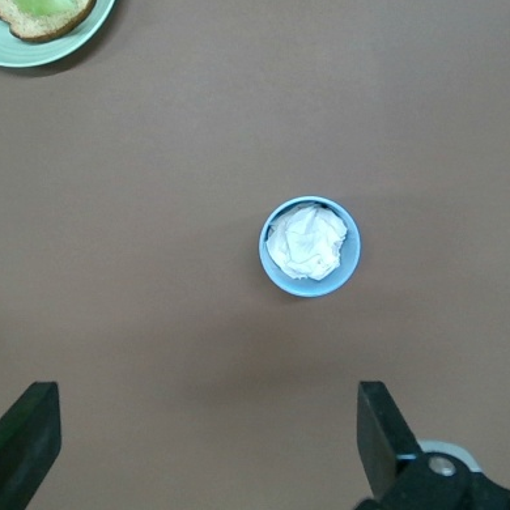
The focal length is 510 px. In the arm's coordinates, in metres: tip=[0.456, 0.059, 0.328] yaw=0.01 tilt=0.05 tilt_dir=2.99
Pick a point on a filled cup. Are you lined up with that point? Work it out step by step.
Filled cup: at (309, 247)
Going straight down, the gripper lands at: (247, 237)
Gap right in the picture ≈ 0.054 m
Gap up in the picture ≈ -0.001 m
Picture right, in the arm's axes = (cos(yaw), sin(yaw)) = (cos(0.01), sin(0.01)) = (1.000, 0.010)
Picture up, in the arm's axes = (-sin(yaw), cos(yaw)) = (-0.010, 1.000)
Move = gap right × picture right + gap up × picture up = 0.054 × (1.000, 0.010) + (-0.001) × (-0.010, 1.000) = (0.054, 0.000) m
New position = tip + move = (0.456, 0.059) + (0.054, 0.000) = (0.510, 0.059) m
Length of the move = √(0.054² + 0.000²) = 0.054 m
Lined up (within 0.02 m)? 0.054 ≥ 0.02, so no
